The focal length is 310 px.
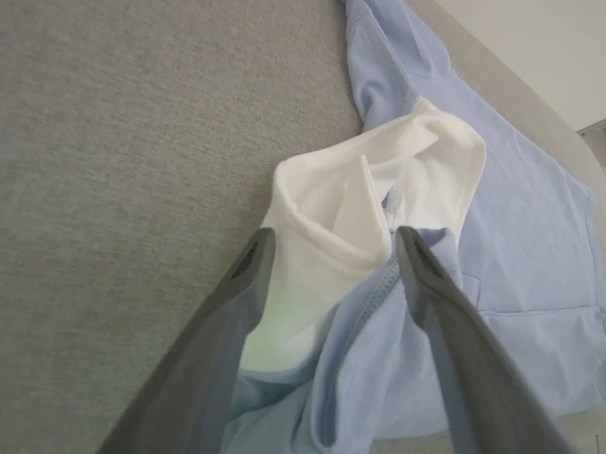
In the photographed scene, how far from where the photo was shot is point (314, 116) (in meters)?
0.18

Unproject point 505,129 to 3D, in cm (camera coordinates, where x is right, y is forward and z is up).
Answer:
(21.8, 31.0, 10.6)

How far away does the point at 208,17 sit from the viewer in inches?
6.57

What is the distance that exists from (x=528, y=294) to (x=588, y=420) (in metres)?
0.20

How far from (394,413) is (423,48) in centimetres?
26.9

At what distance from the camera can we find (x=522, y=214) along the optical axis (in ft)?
0.94

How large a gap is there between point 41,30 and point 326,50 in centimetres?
15.3

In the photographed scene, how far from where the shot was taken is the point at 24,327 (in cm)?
11.4

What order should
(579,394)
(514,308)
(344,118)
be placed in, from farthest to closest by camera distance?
(579,394)
(514,308)
(344,118)

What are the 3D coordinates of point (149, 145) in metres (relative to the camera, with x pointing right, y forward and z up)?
(-0.069, 0.141, 0.037)

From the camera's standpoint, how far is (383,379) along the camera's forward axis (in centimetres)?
14.3

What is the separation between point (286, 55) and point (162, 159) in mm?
102

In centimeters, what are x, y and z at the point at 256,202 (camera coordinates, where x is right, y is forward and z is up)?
(-2.3, 15.9, 1.3)

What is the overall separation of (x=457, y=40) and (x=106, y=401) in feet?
1.39

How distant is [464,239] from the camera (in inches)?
8.90

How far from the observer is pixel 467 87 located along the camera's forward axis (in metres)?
0.29

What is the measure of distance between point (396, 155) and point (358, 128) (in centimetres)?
4.6

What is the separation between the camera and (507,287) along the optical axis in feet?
0.82

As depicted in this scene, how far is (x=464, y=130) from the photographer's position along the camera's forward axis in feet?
0.65

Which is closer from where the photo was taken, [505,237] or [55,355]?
[55,355]

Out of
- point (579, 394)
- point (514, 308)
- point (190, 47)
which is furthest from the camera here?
point (579, 394)

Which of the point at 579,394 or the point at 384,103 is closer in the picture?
the point at 384,103

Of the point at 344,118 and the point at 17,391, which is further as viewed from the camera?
the point at 344,118
